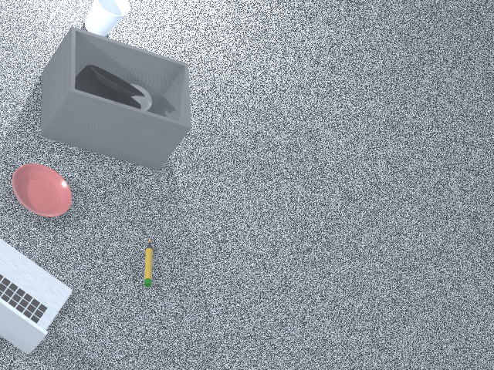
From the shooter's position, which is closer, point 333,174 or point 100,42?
point 100,42

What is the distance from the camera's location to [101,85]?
420.3 cm

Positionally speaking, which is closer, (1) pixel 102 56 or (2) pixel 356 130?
(1) pixel 102 56

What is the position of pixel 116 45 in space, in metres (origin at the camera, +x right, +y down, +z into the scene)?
(-0.301, -0.324, 4.200)

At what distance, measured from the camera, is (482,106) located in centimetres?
502.9

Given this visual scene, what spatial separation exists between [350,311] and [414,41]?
105.6 cm

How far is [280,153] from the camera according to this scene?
450.8 centimetres

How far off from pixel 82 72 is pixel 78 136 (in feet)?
0.521

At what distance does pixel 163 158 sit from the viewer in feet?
13.875

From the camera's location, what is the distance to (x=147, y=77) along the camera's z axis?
14.077ft

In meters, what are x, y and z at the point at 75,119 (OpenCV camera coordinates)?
(-0.389, -0.148, 4.108)

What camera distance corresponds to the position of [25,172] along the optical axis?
4035mm

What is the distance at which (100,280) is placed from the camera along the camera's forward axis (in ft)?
13.050

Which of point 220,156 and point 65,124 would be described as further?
point 220,156

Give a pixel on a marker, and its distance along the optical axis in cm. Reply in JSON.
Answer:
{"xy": [148, 265], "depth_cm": 405.1}

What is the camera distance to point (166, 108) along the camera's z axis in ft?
14.116

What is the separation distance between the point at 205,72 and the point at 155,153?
411mm

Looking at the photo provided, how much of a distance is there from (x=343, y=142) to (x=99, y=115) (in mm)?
804

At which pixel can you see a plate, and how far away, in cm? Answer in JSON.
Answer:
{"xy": [116, 82], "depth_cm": 421.9}
